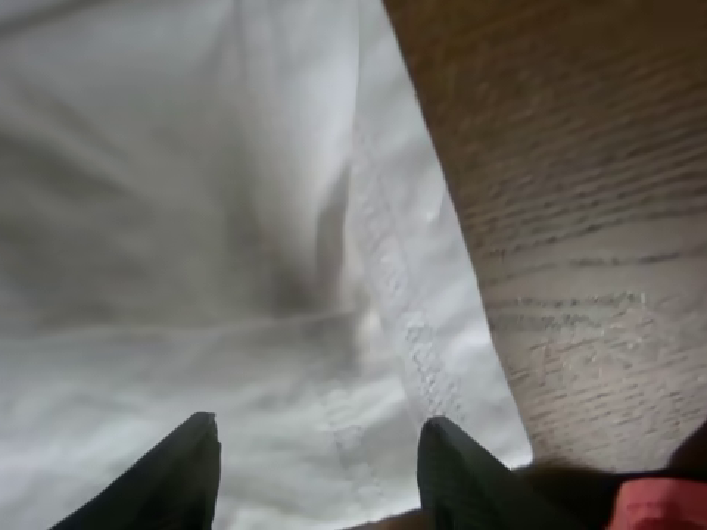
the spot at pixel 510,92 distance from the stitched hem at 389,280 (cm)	4.9
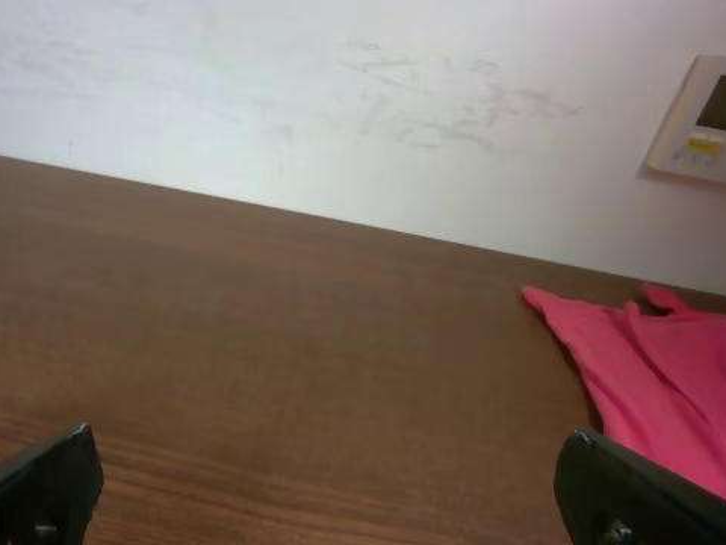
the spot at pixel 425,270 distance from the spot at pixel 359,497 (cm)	31.5
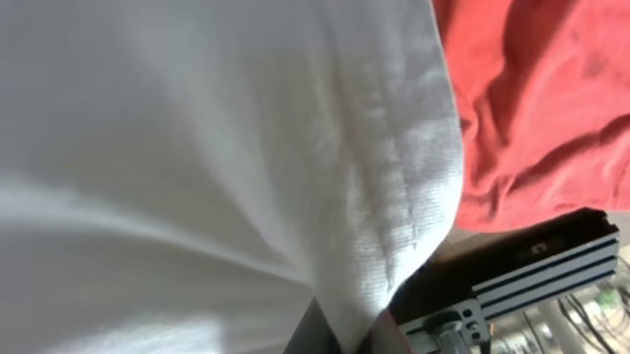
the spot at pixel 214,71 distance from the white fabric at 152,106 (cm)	2.9
